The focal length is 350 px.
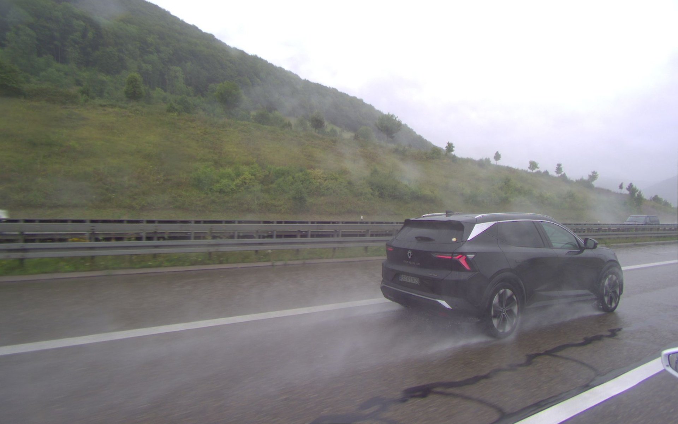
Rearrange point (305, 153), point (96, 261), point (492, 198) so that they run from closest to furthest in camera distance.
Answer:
point (96, 261), point (305, 153), point (492, 198)

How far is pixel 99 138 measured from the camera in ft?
124

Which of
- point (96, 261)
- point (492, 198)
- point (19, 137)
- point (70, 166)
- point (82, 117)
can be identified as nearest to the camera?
point (96, 261)

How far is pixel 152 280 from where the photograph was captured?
880 cm

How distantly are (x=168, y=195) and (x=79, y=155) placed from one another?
1092 centimetres

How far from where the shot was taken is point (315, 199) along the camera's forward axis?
124 ft

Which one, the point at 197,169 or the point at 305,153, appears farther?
the point at 305,153

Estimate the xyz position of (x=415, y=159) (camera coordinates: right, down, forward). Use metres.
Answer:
(14.81, -10.72, 70.20)

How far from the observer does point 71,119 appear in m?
40.7

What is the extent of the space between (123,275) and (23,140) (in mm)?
35310

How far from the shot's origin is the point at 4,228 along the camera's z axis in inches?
292

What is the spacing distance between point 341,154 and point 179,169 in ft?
90.6

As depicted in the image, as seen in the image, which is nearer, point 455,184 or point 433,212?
point 433,212

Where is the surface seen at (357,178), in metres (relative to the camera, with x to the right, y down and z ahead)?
(2.09, -4.42, 44.80)

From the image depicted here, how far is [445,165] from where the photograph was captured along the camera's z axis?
72.1 metres

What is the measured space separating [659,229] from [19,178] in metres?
48.4

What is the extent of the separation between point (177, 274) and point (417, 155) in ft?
223

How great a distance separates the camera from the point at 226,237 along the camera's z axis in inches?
379

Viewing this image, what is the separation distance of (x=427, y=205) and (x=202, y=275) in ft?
130

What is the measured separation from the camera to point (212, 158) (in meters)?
41.2

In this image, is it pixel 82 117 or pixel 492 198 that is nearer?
pixel 82 117

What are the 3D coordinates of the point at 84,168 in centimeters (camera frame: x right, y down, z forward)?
(-2280, -396, 3080)

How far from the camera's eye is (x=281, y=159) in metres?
48.0
